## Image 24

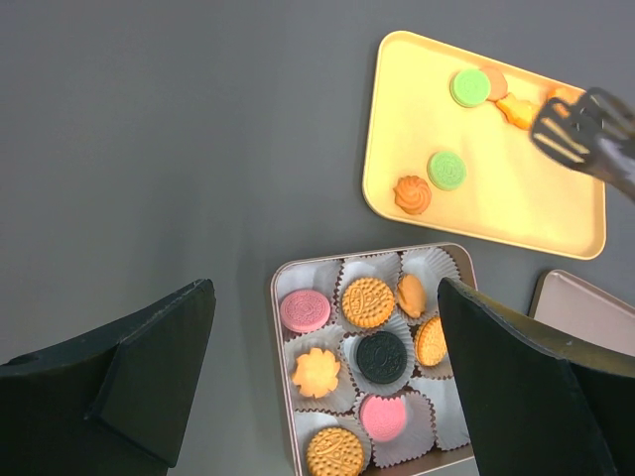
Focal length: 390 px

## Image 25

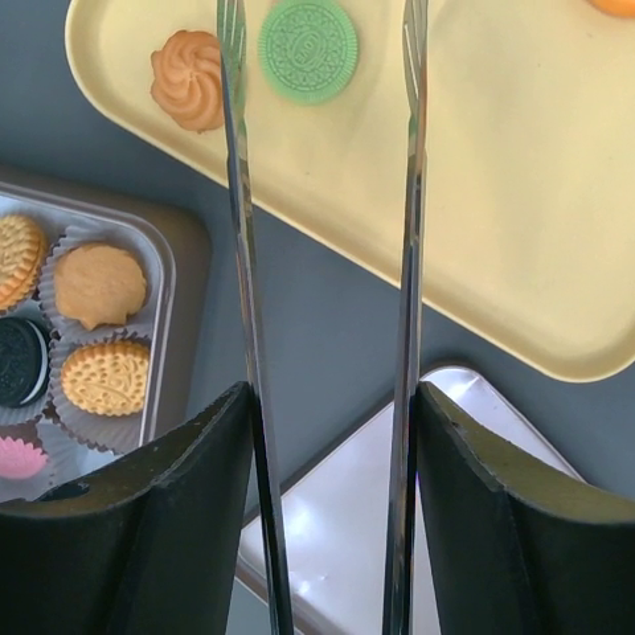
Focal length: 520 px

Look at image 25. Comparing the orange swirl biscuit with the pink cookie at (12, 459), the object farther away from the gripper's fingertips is the pink cookie.
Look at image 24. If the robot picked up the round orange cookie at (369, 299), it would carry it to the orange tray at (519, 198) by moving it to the right in the frame.
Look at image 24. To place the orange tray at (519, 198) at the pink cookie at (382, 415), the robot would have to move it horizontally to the left in the image.
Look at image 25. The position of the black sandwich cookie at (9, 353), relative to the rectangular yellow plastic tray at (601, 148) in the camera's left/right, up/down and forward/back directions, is 28.7 cm to the left, 9.7 cm down and 1.7 cm forward.
